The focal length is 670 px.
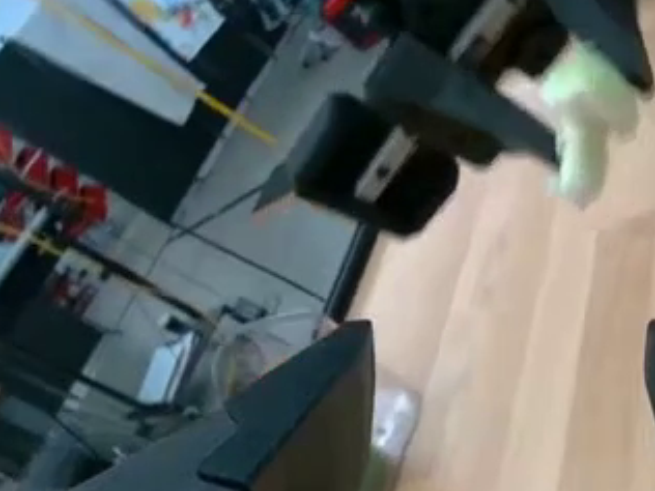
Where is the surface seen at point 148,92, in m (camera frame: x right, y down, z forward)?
(-1.224, -1.078, 5.001)

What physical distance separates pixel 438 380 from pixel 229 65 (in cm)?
582.0

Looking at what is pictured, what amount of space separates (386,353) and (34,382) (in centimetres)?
279.4

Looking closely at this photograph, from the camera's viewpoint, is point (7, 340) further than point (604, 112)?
Yes

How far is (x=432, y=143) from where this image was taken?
0.783ft

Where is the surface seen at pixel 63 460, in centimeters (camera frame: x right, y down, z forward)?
(-86.2, 71.8, 242.0)

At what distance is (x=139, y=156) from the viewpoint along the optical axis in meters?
4.912

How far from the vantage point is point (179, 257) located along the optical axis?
458.8cm

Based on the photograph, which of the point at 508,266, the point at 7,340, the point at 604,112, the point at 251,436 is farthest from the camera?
the point at 7,340

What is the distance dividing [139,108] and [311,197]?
497.4cm

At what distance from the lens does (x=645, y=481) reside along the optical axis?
0.323m

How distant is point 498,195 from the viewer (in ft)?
1.962

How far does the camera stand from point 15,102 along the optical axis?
15.433 ft

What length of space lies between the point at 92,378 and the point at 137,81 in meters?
2.510

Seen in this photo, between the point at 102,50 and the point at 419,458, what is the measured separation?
5057 millimetres

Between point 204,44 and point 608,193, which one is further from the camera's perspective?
point 204,44

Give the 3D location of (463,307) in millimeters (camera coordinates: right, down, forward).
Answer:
(112, 51, 544)

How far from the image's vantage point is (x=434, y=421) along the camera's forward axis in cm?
49.0

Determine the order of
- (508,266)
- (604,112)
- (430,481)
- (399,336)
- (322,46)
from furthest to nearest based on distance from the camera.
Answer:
(322,46) > (399,336) > (508,266) > (430,481) > (604,112)

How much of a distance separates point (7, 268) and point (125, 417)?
87.1 cm

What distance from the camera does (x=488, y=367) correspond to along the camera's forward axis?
474 mm

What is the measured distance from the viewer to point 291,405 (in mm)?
79

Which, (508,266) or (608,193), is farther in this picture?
(508,266)
